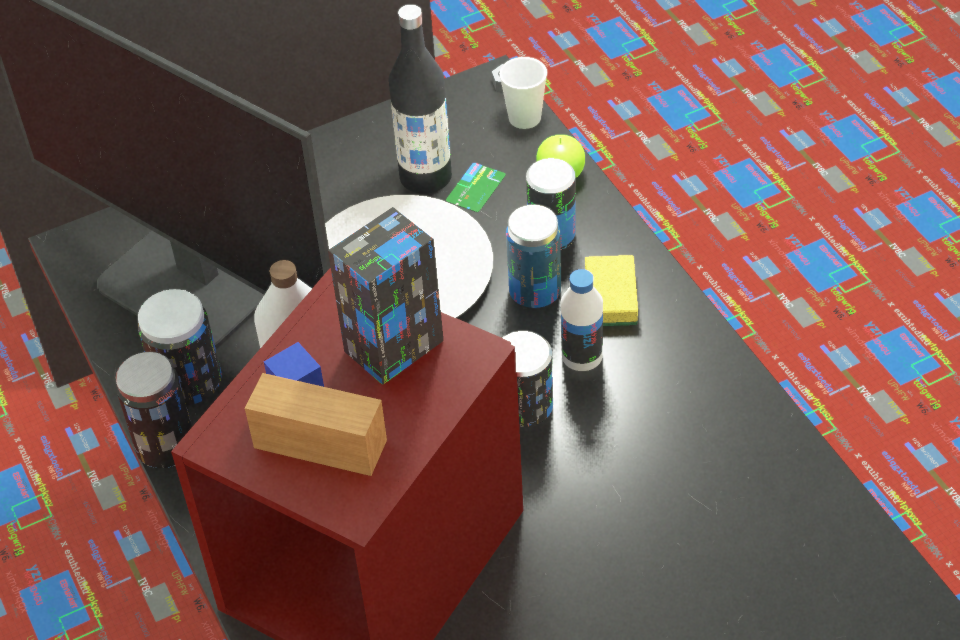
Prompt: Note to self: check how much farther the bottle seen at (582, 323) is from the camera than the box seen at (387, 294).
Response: About 0.42 m.

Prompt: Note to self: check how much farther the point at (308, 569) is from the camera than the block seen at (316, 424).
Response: About 0.32 m.

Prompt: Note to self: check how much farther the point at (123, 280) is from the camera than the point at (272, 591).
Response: About 0.35 m.

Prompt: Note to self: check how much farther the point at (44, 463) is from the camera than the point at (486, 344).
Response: About 1.15 m.

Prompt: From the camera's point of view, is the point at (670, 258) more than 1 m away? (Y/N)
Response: Y

